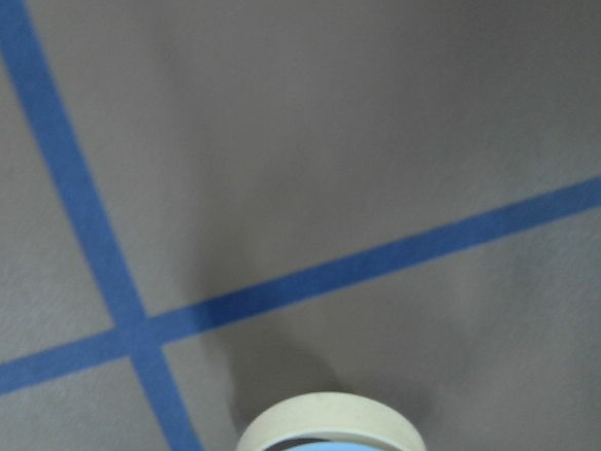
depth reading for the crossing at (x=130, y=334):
16 cm
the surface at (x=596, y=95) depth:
15 cm
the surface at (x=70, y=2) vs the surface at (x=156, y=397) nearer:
the surface at (x=70, y=2)
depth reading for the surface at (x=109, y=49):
13 cm
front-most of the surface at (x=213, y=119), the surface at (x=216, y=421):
the surface at (x=213, y=119)
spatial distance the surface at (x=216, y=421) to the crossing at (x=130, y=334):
5 cm
